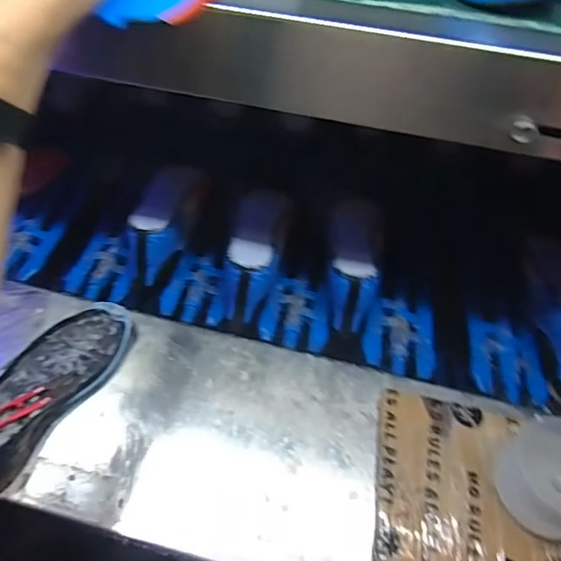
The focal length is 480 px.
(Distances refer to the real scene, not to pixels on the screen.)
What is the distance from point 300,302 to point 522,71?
41.0 centimetres

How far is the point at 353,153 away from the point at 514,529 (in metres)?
0.547

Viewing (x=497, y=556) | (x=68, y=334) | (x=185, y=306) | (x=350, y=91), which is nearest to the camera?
(x=497, y=556)

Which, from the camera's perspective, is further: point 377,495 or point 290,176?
point 290,176

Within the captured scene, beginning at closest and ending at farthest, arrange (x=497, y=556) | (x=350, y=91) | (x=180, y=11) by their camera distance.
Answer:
(x=180, y=11), (x=497, y=556), (x=350, y=91)

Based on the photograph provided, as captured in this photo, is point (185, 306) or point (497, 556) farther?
point (185, 306)

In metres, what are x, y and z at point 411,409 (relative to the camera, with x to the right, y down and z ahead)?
(0.147, 0.145, 0.580)

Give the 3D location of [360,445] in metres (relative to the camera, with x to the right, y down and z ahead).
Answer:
(0.085, 0.179, 0.556)

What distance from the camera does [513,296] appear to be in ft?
2.426

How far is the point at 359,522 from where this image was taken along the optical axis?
519 millimetres

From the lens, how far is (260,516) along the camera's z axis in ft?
1.664

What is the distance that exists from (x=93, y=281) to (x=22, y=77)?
0.454 m

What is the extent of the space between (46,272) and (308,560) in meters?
0.498

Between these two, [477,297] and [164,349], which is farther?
[477,297]

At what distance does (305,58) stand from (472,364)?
53.1cm

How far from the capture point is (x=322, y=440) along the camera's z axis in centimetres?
55.6

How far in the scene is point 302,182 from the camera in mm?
852

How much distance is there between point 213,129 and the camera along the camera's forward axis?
2.864 ft

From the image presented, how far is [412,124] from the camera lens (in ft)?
2.486

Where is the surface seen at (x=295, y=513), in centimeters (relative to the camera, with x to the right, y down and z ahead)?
(1.3, 23.2, 51.0)

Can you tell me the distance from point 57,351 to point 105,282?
0.487 feet

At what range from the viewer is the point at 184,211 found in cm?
71.8

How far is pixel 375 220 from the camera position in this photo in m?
0.732
